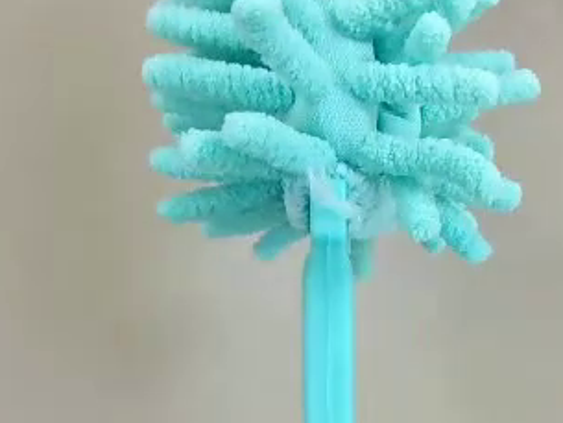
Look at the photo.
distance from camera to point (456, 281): 0.42 metres
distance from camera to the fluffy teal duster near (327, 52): 0.12 metres
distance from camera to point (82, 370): 0.35 metres
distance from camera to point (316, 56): 0.11 metres
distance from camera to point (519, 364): 0.42 metres
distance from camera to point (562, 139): 0.48 metres
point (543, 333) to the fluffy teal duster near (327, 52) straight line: 0.38 metres
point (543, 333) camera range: 0.43 metres
